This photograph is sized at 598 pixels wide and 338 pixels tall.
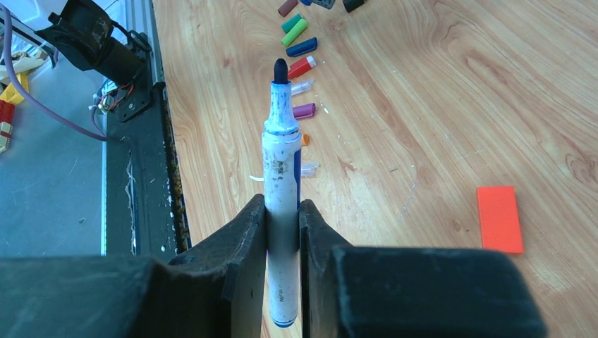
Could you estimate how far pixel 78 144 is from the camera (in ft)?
1.787

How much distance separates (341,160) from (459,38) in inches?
6.78

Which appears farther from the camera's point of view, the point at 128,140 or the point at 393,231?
the point at 128,140

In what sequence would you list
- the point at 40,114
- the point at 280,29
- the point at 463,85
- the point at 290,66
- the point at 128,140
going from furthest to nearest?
the point at 40,114 → the point at 128,140 → the point at 280,29 → the point at 290,66 → the point at 463,85

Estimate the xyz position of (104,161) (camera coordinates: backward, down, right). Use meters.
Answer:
(-0.490, -0.009, -0.313)

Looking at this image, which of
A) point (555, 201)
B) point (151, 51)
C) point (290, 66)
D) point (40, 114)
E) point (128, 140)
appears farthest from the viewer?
point (40, 114)

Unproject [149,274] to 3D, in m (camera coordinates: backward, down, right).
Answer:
(-0.035, 0.013, -0.017)

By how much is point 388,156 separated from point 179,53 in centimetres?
40.9

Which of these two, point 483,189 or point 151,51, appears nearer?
point 483,189

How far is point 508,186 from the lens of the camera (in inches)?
9.04

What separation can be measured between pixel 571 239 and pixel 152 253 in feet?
1.354

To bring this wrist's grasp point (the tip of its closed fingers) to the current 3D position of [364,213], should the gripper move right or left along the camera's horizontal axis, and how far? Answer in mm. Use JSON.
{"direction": "right", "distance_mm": 70}

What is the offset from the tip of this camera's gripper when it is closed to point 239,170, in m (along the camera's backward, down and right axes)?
(-0.216, -0.015, -0.062)

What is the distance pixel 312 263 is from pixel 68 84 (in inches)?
31.34

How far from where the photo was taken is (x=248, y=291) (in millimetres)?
86

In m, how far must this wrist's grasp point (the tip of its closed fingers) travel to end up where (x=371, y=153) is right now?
0.175

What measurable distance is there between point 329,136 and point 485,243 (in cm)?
17.4

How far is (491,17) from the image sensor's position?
299mm

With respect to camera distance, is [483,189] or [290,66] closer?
[483,189]

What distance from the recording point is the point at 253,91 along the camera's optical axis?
1.328 ft

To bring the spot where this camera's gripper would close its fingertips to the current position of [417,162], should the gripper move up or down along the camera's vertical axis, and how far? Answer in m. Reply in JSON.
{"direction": "up", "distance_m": 0.023}

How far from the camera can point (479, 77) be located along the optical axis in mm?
283

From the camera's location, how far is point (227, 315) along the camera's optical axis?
0.200 ft

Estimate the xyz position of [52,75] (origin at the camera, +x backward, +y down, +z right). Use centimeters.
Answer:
(-71.2, -21.8, -57.9)

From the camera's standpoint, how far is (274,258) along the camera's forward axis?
0.427 feet

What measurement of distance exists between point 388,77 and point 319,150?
4.23 inches

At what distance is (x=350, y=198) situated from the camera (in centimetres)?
29.4
